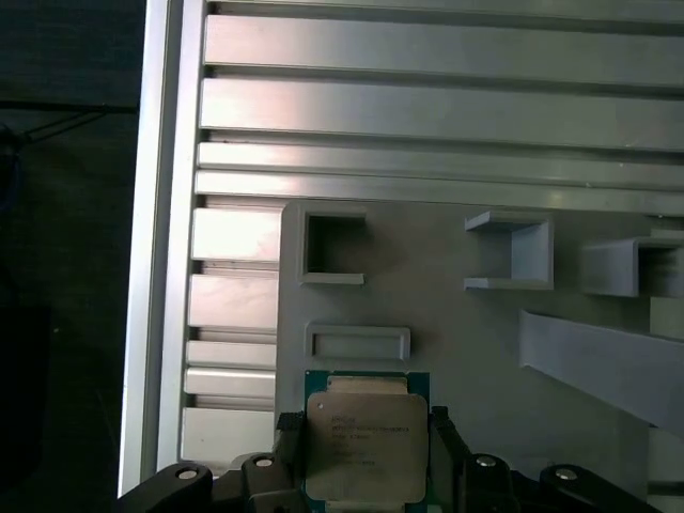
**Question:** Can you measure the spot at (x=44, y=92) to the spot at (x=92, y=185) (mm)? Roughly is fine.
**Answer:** 294 millimeters

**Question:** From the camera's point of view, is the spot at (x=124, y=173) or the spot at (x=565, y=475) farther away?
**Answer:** The spot at (x=124, y=173)

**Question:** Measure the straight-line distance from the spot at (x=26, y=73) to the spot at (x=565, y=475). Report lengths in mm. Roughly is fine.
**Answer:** 1491 millimeters

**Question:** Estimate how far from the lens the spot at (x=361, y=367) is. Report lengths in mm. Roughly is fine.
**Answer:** 243 millimeters

